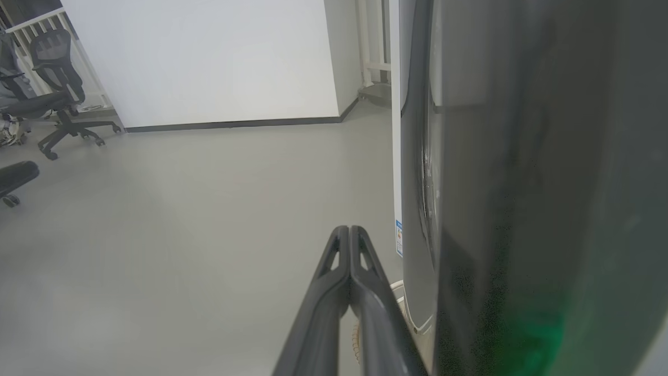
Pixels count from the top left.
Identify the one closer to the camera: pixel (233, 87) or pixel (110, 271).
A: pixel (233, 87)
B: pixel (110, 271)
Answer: B: pixel (110, 271)
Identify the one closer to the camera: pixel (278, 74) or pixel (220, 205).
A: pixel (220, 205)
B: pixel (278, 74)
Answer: A: pixel (220, 205)
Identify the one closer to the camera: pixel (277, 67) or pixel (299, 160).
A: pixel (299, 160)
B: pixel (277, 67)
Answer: A: pixel (299, 160)
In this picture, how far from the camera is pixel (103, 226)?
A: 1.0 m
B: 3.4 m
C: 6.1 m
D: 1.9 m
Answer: A: 1.0 m
